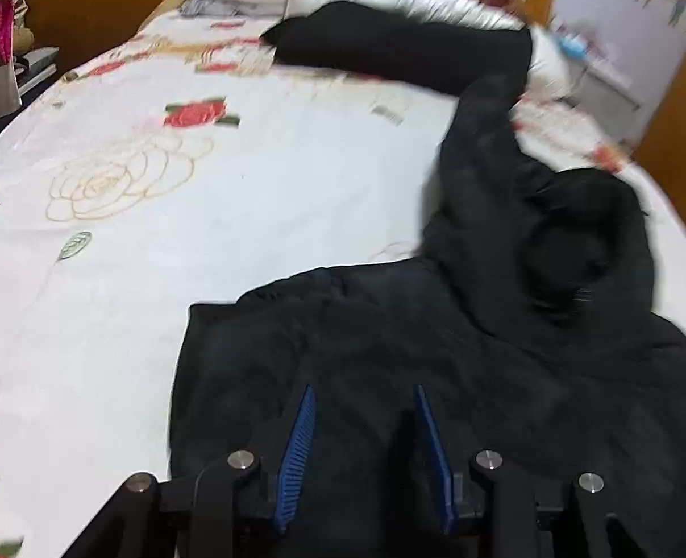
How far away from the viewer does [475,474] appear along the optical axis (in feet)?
0.215

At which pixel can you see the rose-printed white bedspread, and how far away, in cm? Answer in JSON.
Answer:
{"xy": [141, 230], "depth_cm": 25.5}

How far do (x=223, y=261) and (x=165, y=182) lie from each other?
128 mm

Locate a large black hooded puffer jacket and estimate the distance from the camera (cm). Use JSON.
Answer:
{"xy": [425, 355], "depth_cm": 16.9}

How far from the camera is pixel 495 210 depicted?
23.6 centimetres

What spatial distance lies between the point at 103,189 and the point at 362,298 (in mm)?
288

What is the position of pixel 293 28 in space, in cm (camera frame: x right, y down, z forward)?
(-10.6, -50.3, 56.5)

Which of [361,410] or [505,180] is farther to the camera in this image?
[505,180]

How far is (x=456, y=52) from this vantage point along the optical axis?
1.812 ft

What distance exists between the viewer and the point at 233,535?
1.92 inches

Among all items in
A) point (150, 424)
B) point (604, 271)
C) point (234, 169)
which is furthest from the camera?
point (234, 169)

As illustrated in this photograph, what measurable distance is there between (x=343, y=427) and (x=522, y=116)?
78.6 cm

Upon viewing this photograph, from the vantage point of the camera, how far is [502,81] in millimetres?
283

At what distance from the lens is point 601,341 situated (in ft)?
0.687

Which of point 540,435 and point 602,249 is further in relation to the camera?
point 602,249

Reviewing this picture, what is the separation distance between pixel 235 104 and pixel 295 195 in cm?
23.5

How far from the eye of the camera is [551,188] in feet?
1.082

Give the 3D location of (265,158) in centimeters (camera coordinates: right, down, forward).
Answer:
(-8.1, -12.5, 34.3)

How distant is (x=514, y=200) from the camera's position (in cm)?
24.5
